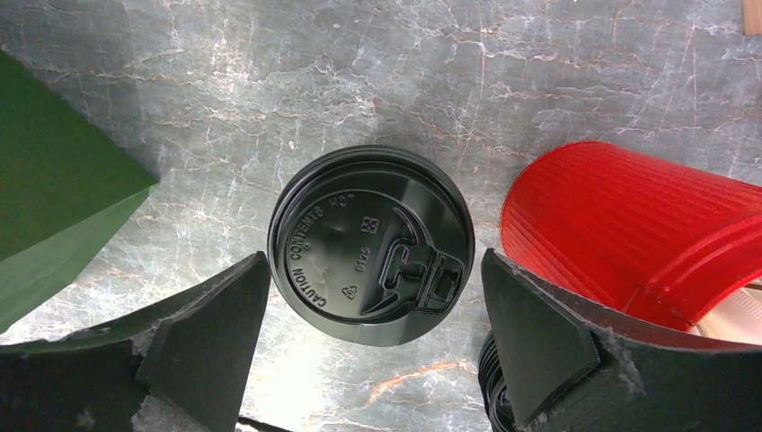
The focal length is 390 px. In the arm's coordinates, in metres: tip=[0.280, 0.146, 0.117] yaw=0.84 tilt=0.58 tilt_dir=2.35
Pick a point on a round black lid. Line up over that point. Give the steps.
Round black lid: pixel (371, 233)
Spot straight below the gripper: (374, 252)
Offset right in the image ≈ -0.001 m
Offset up in the image ≈ 0.009 m
Image right, in the arm's axes = (cos(yaw), sin(yaw)) = (cos(0.84), sin(0.84)) = (0.667, 0.745)
Image up, in the arm's axes = (-sin(yaw), cos(yaw)) = (-0.745, 0.667)
Move = offset right × image right + offset up × image up = -0.001 × (0.667, 0.745) + 0.009 × (-0.745, 0.667) = (-0.007, 0.005) m
Goal = tip + move = (0.280, 0.146) + (-0.007, 0.005) = (0.273, 0.151) m
Length of the move = √((-0.007)² + 0.005²) = 0.009 m
Lined up before moving (within 0.02 m)? 0.009 < 0.02, so yes
